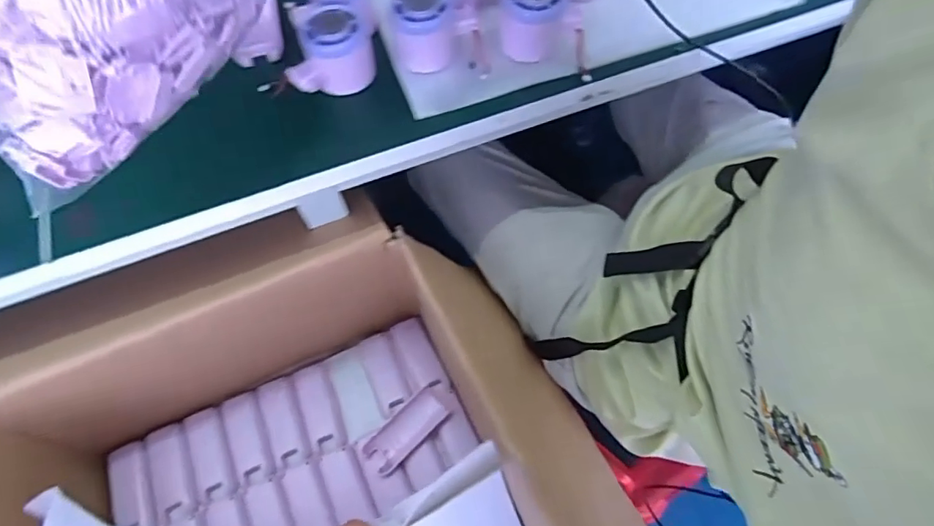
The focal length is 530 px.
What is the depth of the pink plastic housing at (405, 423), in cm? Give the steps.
Opposite edges: (363, 457), (441, 382)
Physical span ≈ 12.5 cm
Apparent span = √((441 − 363)² + (457 − 382)²) = 108 px
Distance = focal length × physical span / apparent span = 530 × 12.5 / 108 = 61.3 cm
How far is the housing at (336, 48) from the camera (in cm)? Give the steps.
Opposite edges: (332, 0), (332, 96)
Physical span ≈ 8.6 cm
Apparent span = 96 − 0 = 96 px
Distance = focal length × physical span / apparent span = 530 × 8.6 / 96 = 47.5 cm
